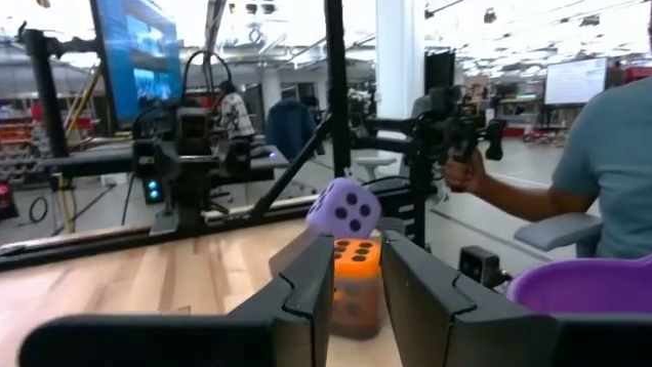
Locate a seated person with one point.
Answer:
(613, 153)

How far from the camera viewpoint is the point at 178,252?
2.096 feet

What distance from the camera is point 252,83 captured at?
5096 millimetres

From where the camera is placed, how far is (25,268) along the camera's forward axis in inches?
24.10

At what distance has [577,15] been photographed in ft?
13.560

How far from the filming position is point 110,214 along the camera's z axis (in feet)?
10.949

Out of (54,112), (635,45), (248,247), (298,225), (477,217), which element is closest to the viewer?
(248,247)

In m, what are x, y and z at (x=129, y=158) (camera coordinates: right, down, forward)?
(-0.650, -0.083, 1.100)

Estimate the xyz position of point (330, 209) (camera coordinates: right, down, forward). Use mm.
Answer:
(6, 35, 450)

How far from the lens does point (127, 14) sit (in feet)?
3.407

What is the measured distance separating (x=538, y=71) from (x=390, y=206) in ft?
15.550

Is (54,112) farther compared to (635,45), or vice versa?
(635,45)

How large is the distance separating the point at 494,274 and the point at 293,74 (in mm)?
5087

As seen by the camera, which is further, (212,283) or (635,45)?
(635,45)

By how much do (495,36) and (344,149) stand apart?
476.3cm

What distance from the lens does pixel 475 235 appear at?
2.712m

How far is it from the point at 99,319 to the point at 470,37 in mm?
5422

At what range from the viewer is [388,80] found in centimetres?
416.5
